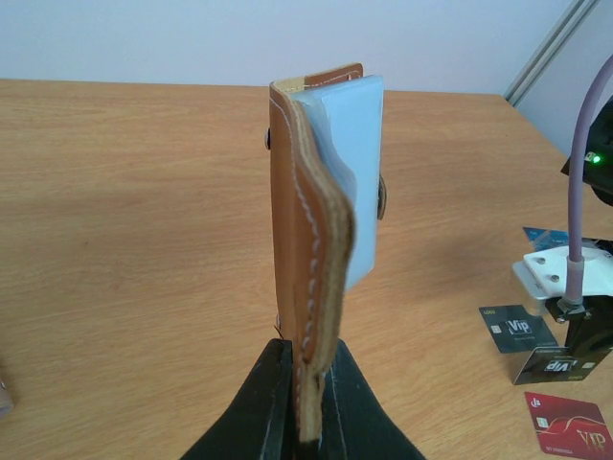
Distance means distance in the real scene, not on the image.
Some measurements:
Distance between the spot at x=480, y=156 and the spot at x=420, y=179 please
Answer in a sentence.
The vector from the spot at x=480, y=156 to the spot at x=420, y=179 has a length of 162 mm.
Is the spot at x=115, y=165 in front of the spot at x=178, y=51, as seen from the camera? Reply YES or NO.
YES
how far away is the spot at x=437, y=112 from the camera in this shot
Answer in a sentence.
Looking through the camera, the spot at x=437, y=112 is about 697 mm away.
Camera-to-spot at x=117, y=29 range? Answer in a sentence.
The spot at x=117, y=29 is at a depth of 467 mm.
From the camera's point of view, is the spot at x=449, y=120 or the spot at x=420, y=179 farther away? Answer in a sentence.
Of the spot at x=420, y=179 and the spot at x=449, y=120, the camera is farther from the spot at x=449, y=120.
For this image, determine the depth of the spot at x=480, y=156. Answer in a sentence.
The spot at x=480, y=156 is at a depth of 635 mm.
